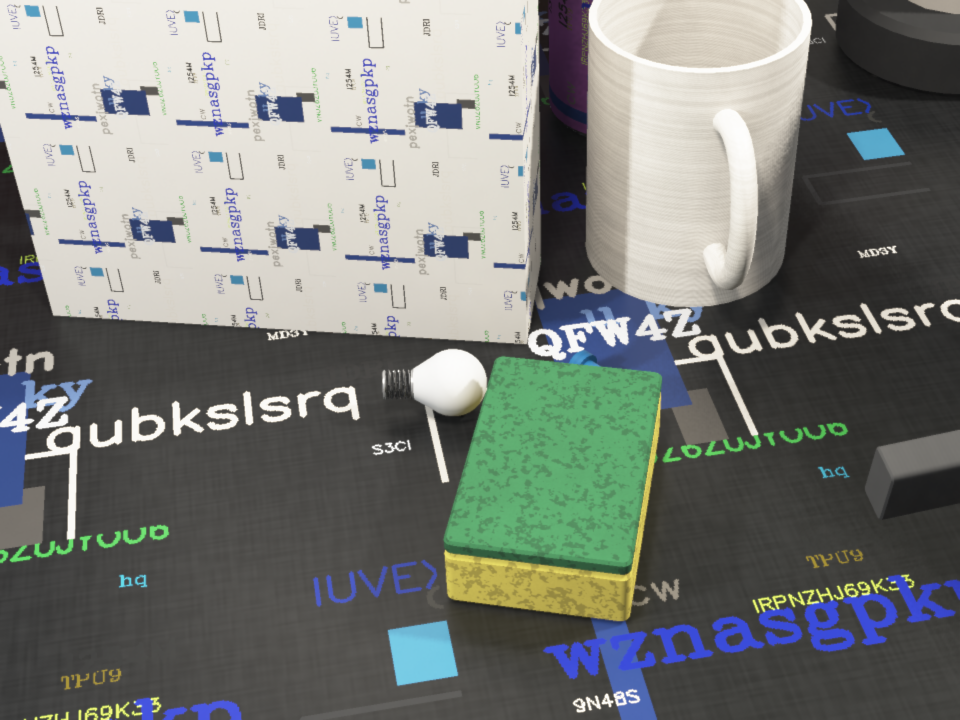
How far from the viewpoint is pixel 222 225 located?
0.619 meters

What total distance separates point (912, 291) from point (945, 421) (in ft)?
0.264

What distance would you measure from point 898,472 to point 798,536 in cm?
18.9

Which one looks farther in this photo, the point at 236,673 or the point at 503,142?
the point at 503,142

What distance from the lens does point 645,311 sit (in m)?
0.653

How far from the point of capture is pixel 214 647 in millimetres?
525

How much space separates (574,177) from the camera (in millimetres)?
730

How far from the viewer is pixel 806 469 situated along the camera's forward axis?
1.900 feet

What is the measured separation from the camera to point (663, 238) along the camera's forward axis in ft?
2.079

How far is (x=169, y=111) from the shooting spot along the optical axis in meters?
0.586

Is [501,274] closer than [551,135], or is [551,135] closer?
[501,274]

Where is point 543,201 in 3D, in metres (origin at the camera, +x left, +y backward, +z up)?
(-0.029, -0.716, 0.073)

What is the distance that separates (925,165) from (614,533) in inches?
12.06

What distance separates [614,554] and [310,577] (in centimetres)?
11.1

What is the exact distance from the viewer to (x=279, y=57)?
0.564 m

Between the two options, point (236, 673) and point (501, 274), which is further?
point (501, 274)

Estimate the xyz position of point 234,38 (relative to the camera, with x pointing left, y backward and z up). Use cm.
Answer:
(8.9, -56.2, 11.7)

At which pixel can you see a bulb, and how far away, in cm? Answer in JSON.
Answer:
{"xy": [441, 383], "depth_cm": 59.1}

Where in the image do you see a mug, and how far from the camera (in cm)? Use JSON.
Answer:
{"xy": [691, 142], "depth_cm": 60.1}
